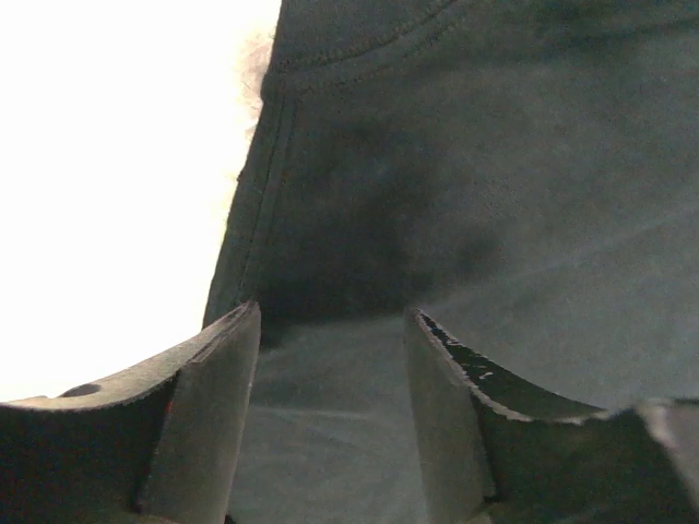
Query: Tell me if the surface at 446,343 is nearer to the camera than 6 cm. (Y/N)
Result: N
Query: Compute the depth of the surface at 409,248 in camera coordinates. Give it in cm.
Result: Around 16.2 cm
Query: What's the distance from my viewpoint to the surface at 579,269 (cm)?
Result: Around 17.5 cm
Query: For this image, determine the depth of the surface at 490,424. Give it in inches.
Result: Around 2.4 in
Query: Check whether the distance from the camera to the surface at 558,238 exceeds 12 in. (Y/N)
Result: N
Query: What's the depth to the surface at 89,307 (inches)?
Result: Around 6.6 in
